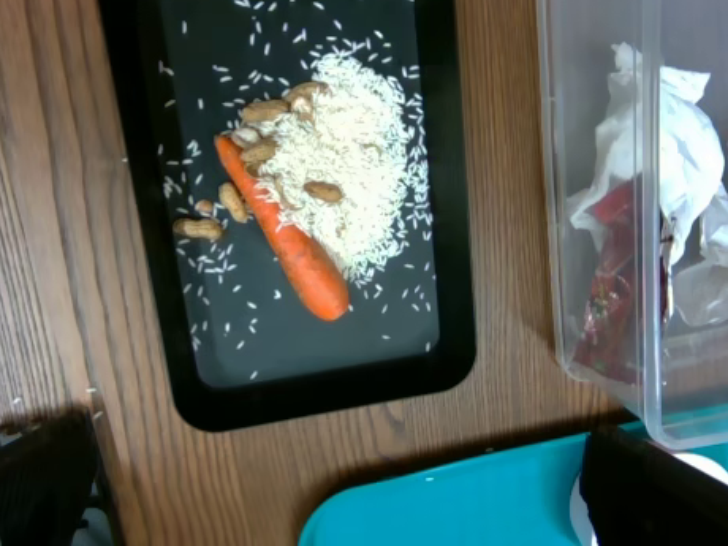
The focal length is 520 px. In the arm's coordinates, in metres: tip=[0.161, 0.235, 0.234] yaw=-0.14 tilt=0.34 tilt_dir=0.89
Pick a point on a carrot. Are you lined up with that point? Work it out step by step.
Carrot: at (284, 231)
Going straight down, the gripper lands at: (271, 255)
Gap right in the picture: about 0.007 m
Gap up in the picture: about 0.017 m
Picture right, in the arm's axes = (cos(yaw), sin(yaw)) = (cos(-0.14), sin(-0.14)) = (0.990, -0.140)
Picture up, in the arm's axes = (-sin(yaw), cos(yaw)) = (0.140, 0.990)
Move = gap right * picture right + gap up * picture up = 0.007 * (0.990, -0.140) + 0.017 * (0.140, 0.990) = (0.009, 0.016) m
New position = tip + move = (0.161, 0.235) + (0.009, 0.016) = (0.170, 0.251) m
Distance to move = sqrt(0.009^2 + 0.016^2) = 0.018 m
Lined up (within 0.02 m)? 0.018 < 0.02, so yes
